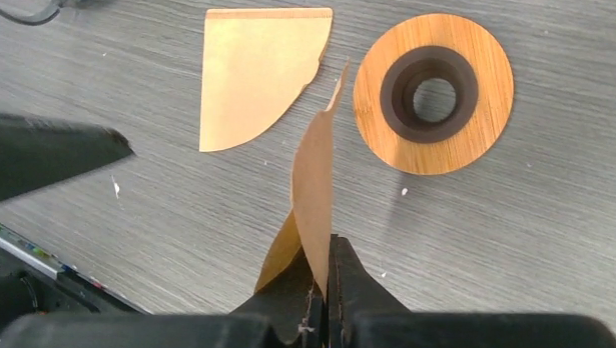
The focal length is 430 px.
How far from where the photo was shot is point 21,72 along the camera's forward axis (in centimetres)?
48.1

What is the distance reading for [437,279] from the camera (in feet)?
0.954

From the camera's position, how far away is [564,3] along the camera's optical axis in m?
0.255

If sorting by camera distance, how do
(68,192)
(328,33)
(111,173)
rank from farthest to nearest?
1. (68,192)
2. (111,173)
3. (328,33)

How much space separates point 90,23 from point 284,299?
0.435m

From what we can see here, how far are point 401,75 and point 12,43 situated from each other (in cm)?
43.4

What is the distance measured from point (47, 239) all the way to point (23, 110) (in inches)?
5.51

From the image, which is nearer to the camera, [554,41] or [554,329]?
[554,329]

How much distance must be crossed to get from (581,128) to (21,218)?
54.0cm

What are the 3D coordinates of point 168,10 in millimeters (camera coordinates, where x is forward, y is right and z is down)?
(390, -120, -141)

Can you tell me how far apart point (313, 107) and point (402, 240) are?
0.120 meters

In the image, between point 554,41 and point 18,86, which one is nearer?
point 554,41

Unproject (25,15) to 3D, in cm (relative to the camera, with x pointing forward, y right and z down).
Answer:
(47.5, -29.2, -16.4)

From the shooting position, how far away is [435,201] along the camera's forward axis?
29.1cm

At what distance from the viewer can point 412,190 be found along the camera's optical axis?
0.298 meters

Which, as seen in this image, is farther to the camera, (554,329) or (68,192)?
(68,192)

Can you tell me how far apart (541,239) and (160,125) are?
1.052 ft

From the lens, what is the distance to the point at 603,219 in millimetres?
246

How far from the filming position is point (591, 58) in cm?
24.9

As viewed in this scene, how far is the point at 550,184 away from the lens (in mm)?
259

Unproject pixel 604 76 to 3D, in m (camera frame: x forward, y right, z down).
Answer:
(0.246, 0.175, -0.058)

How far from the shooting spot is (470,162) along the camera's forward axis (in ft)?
0.845

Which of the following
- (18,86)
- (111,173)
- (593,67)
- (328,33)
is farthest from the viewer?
(18,86)
